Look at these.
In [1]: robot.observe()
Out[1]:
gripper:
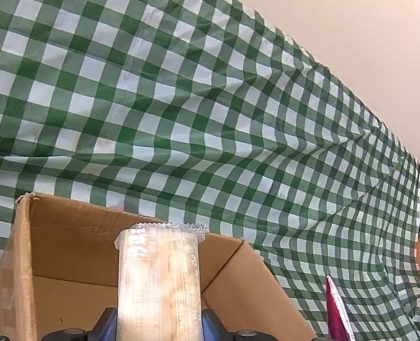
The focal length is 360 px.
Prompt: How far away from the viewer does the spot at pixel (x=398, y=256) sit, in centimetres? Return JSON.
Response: {"answer_cm": 112.0}

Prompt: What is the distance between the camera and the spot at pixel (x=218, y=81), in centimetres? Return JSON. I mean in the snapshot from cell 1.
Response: {"answer_cm": 61.8}

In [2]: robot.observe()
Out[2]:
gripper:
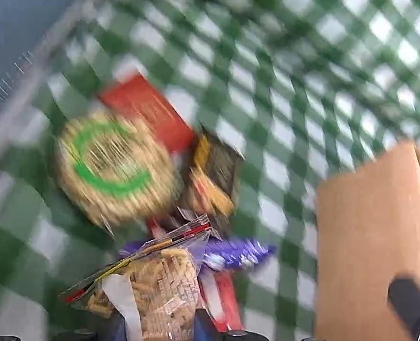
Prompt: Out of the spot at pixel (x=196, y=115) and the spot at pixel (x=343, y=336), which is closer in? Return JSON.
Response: {"answer": "spot at pixel (x=343, y=336)"}

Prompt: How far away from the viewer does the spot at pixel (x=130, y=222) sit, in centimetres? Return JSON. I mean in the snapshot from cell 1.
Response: {"answer_cm": 34.9}

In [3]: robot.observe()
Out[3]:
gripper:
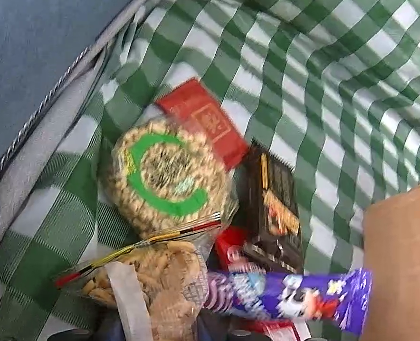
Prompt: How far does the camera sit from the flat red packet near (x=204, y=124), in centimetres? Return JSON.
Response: {"answer_cm": 27.5}

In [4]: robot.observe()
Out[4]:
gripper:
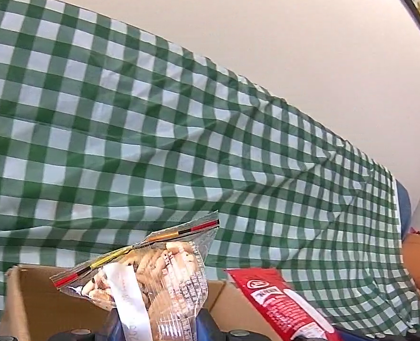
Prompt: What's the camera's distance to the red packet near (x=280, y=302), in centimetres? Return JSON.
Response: {"answer_cm": 26.2}

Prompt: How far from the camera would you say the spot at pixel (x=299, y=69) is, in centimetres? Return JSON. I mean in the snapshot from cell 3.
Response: {"answer_cm": 44.1}

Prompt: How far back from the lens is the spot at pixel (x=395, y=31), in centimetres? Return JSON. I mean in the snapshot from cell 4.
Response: {"answer_cm": 127.0}

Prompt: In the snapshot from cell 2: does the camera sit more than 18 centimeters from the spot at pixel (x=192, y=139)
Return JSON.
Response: {"answer": true}

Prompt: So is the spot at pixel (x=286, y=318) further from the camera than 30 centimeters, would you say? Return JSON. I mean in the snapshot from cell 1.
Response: {"answer": true}

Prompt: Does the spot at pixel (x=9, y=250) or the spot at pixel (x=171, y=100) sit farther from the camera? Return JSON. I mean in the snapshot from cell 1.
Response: {"answer": "spot at pixel (x=171, y=100)"}

